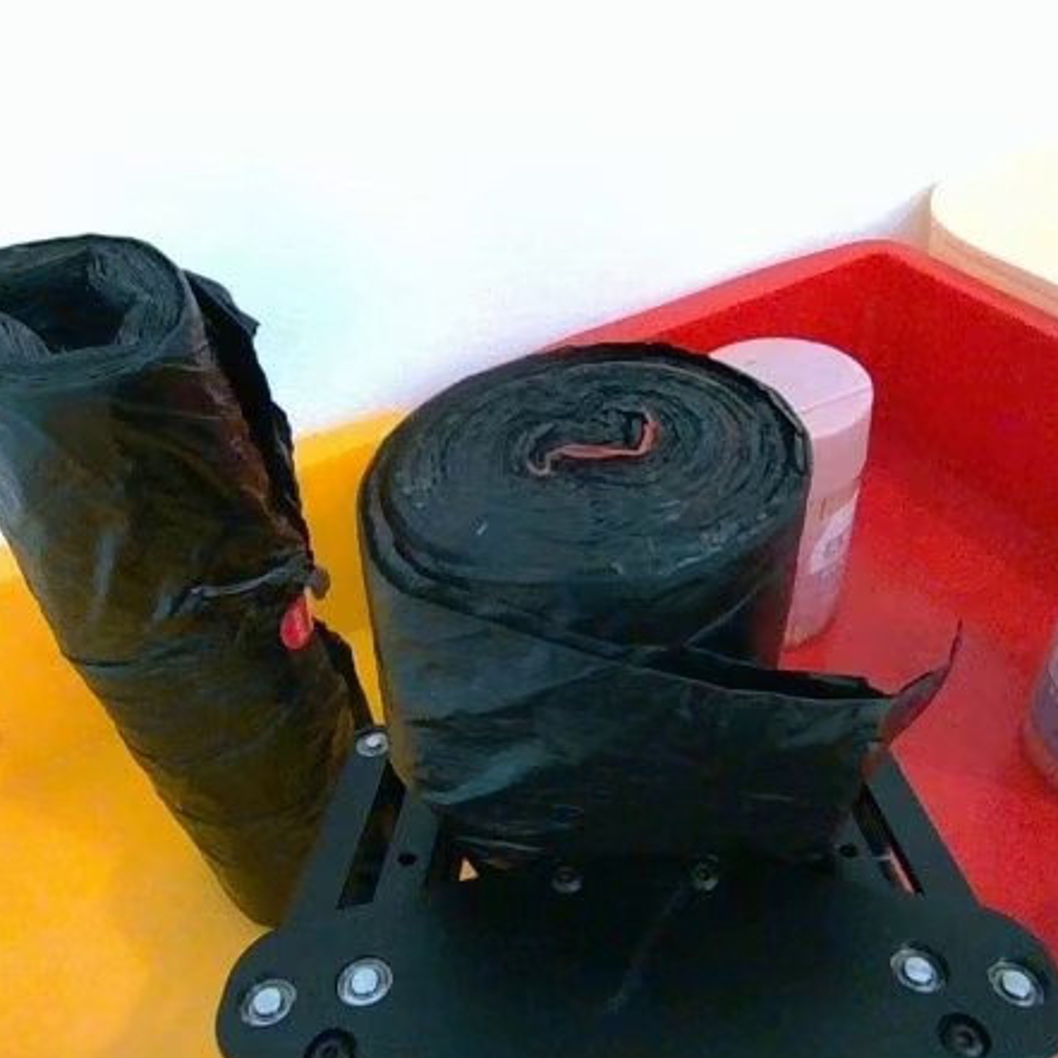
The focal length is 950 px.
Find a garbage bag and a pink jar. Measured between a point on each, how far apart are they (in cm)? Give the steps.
Garbage bag: pixel (92, 372), depth ~ 13.6 cm
Pink jar: pixel (815, 377), depth ~ 26.3 cm
Offset across the image ~ 13.9 cm
Depth offset = 26.3 - 13.6 = 12.7 cm
Distance = sqrt(offset across the image**2 + depth offset**2) = sqrt(13.9**2 + 12.7**2) = 18.8 cm
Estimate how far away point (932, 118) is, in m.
0.366
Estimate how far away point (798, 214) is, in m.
0.350
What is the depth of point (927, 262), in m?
0.345
